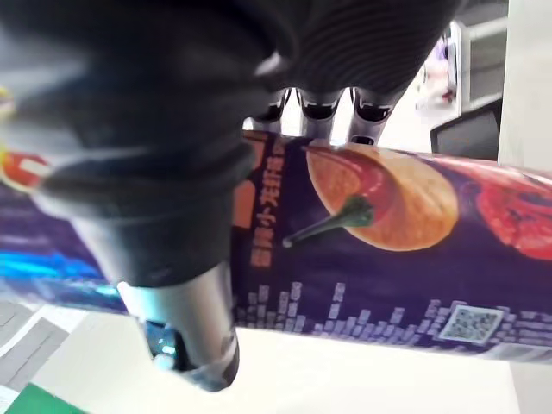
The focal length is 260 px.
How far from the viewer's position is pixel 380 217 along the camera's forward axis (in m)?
0.08

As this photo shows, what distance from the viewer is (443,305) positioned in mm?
80

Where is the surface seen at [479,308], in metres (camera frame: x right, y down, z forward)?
(0.065, 0.028, 0.080)

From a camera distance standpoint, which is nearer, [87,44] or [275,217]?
[87,44]

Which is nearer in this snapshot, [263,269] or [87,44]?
[87,44]

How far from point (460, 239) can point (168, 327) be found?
0.291 feet

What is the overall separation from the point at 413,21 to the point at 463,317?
0.08 meters

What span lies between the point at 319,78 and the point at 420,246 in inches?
2.28

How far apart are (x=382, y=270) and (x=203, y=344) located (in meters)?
0.06

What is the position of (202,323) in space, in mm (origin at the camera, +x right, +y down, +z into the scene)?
(-18, 28, 68)

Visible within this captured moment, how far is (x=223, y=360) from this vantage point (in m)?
0.08

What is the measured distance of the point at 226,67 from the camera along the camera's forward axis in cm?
4.7

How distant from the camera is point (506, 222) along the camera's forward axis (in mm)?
82

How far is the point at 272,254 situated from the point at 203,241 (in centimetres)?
2.5

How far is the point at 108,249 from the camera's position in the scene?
5.7 cm

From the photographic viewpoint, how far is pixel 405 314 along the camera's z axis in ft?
0.27

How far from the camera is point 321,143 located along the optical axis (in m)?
0.10

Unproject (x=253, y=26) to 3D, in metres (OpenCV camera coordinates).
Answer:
(-0.003, -0.035, 0.047)

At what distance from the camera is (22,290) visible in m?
0.08

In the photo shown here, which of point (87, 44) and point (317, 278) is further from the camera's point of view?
point (317, 278)
